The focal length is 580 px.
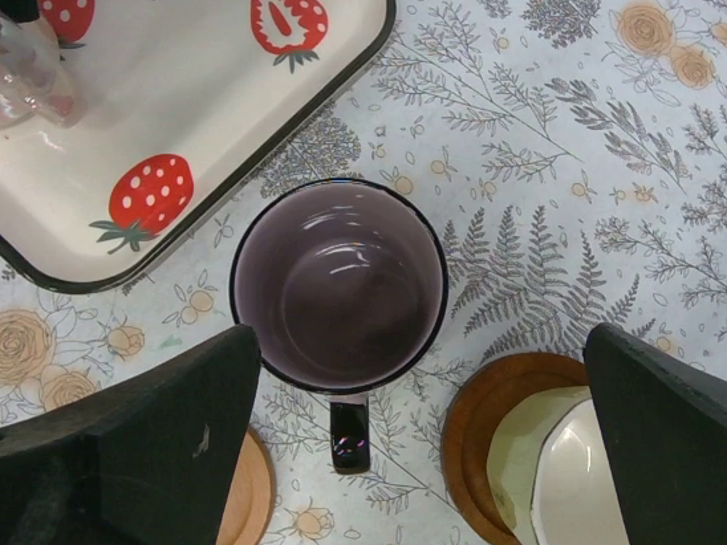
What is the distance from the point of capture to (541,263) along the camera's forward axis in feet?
1.099

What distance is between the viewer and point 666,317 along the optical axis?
12.96 inches

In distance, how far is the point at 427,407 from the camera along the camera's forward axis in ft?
1.047

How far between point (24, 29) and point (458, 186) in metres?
0.227

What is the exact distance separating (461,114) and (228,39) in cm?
14.8

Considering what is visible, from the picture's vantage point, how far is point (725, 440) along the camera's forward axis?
0.250ft

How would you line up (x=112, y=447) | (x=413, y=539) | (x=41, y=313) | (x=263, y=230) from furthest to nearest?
(x=41, y=313) → (x=413, y=539) → (x=263, y=230) → (x=112, y=447)

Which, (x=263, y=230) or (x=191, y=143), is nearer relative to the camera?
(x=263, y=230)

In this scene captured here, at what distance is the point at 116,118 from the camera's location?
34.4 centimetres

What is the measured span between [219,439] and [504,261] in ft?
0.794

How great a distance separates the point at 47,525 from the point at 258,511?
0.248 meters

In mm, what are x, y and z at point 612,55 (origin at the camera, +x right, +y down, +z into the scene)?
(164, -144, 361)

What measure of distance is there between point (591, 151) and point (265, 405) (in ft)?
0.812

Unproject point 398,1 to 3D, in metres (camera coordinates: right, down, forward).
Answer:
(0.023, -0.174, 0.365)

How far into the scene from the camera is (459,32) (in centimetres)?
36.2

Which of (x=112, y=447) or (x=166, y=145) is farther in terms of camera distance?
(x=166, y=145)

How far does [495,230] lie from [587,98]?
110 millimetres

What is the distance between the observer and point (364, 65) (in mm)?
340

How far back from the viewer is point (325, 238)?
313 millimetres

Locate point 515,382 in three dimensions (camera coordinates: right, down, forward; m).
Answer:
(0.085, 0.061, 0.313)

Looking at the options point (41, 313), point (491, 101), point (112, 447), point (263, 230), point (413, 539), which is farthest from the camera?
point (491, 101)

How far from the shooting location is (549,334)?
327 millimetres

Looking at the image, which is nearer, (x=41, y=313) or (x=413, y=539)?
(x=413, y=539)
